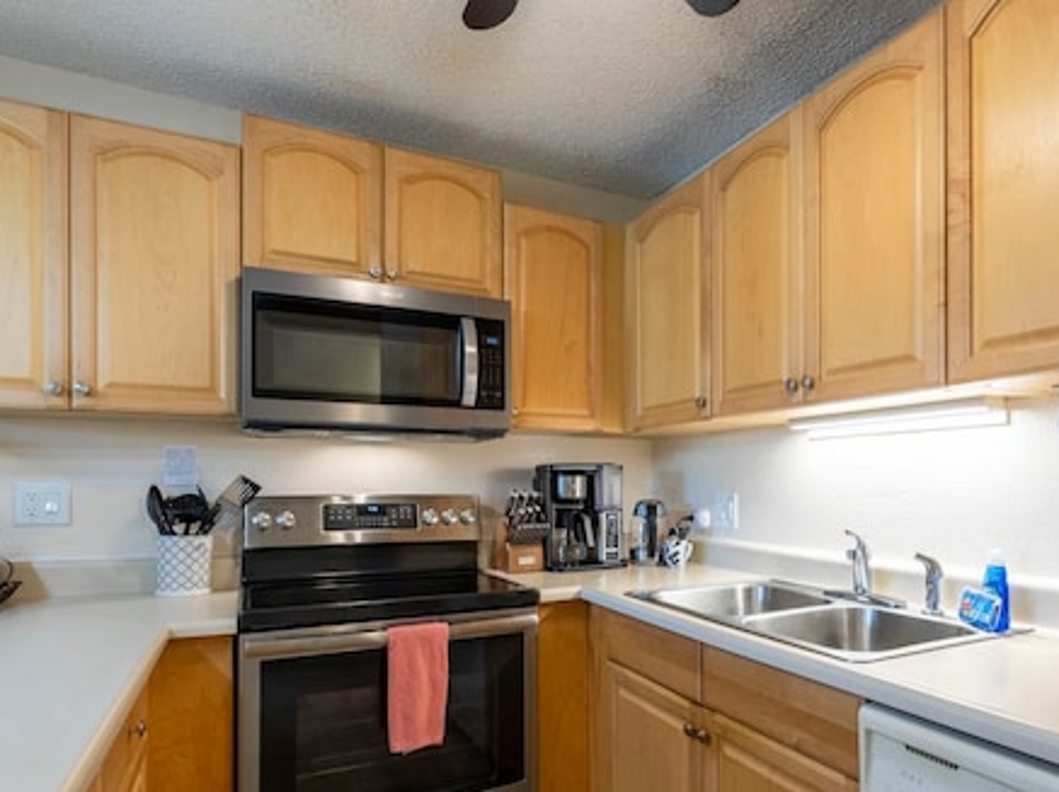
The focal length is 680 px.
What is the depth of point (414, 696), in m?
1.735
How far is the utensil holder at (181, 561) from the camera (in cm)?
195.6
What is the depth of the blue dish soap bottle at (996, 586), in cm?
140.7
